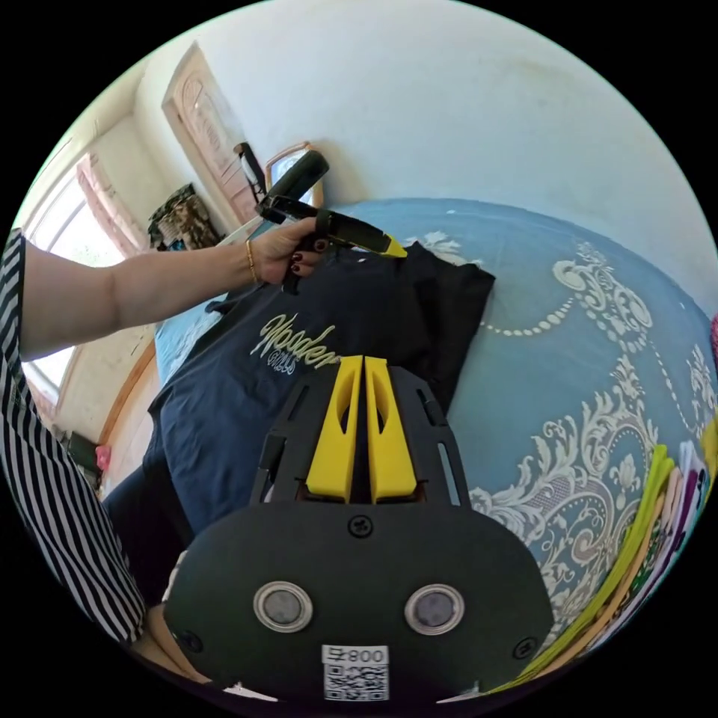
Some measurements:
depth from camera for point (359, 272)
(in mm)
Around 421mm.
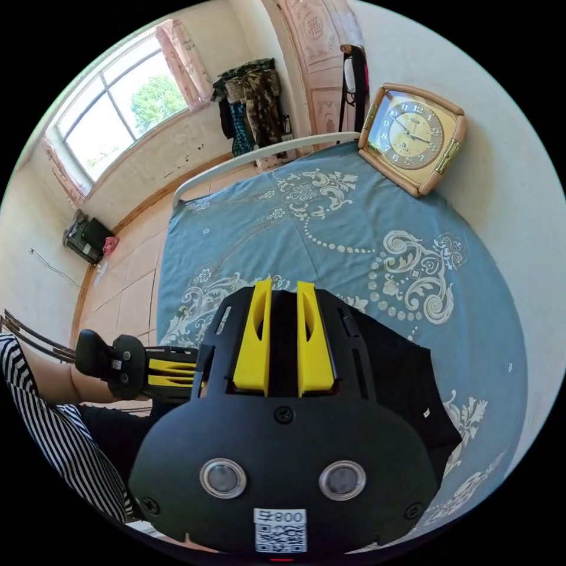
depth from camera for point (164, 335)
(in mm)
Around 377mm.
